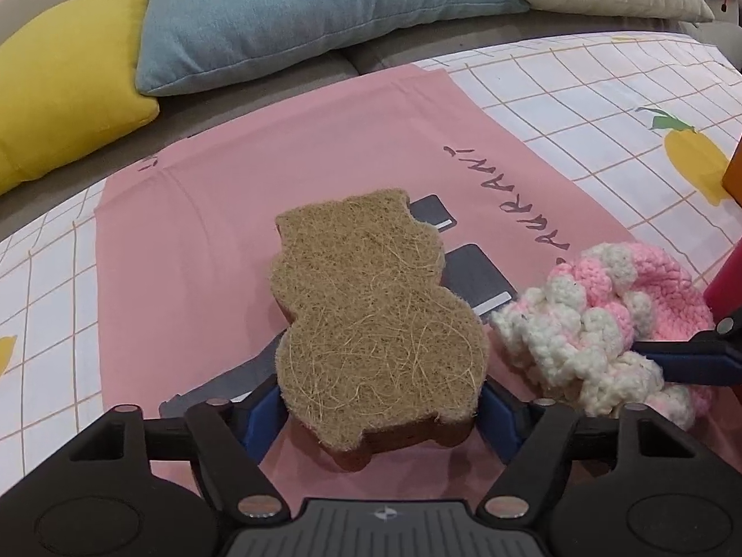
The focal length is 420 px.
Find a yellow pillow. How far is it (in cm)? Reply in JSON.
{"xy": [56, 94], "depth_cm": 27.0}
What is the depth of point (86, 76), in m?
0.280
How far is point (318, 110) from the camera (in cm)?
30.3
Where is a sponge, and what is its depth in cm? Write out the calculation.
Location: (381, 356)
Edge pixels: (276, 351), (467, 304)
Size in the image = √((467 − 276)² + (351 − 304)²) = 197 px
Real size ≈ 6.9 cm
Distance = focal length × real size / size in the image = 420 × 6.9 / 197 = 14.7 cm
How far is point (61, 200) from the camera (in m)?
0.303
